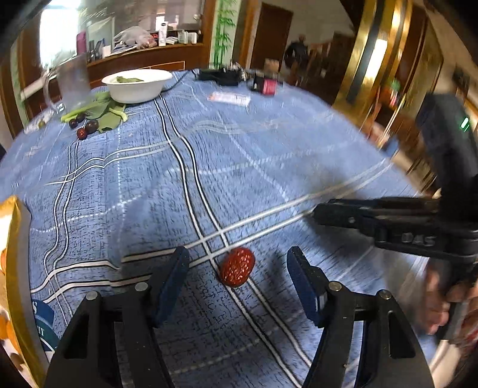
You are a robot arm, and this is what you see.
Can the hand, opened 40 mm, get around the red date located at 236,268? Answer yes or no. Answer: yes
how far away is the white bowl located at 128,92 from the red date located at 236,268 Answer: Around 344 mm.
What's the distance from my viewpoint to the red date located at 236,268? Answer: That's 118 mm.
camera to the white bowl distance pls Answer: 250 mm, roughly.
